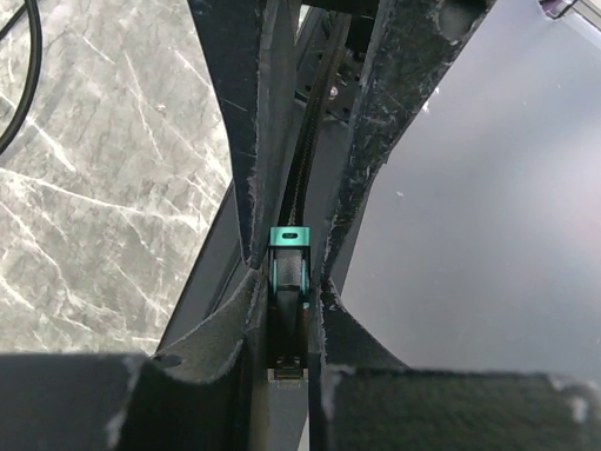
- Is it the case that the point at (381, 72) lies farther from the camera than the point at (228, 283)? Return a boolean.
- false
- The point at (89, 62) — depth?
- 354 millimeters
- Which is the closer of the two, the point at (32, 199) or the point at (29, 393)?
- the point at (29, 393)
- I'd like the distance from the camera to the point at (89, 232).
- 322 millimeters
- For the log: distance between the point at (32, 199) and the point at (228, 283)?
- 145 millimeters
- Checking: how far is the point at (228, 108) from my camera right now?
- 96 millimeters
- How distant is the point at (29, 393) from the point at (381, 72)?
- 74 millimeters
